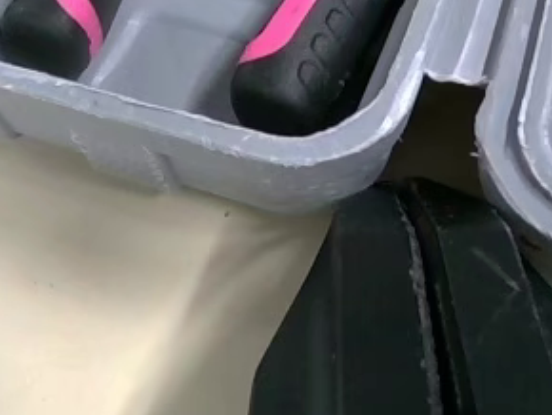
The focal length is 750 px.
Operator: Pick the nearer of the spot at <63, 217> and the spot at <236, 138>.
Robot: spot at <236, 138>
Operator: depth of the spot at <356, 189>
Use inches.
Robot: 3.6
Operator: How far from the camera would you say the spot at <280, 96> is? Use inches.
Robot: 3.6
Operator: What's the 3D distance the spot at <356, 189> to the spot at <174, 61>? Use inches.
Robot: 1.4
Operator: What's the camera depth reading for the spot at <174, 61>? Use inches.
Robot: 4.3
